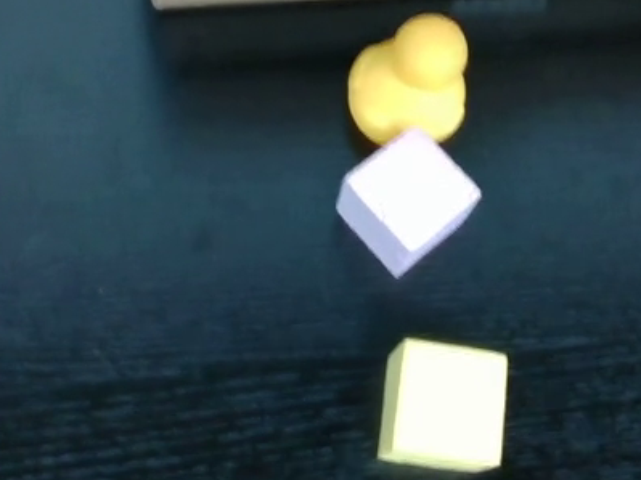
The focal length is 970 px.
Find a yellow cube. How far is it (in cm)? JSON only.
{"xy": [444, 402], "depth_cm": 32.3}
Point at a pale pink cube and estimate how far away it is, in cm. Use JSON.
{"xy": [407, 199], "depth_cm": 35.0}
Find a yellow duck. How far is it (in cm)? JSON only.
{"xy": [412, 77], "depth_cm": 37.5}
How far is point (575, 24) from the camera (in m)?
0.437
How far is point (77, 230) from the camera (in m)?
0.365
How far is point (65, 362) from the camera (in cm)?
34.5
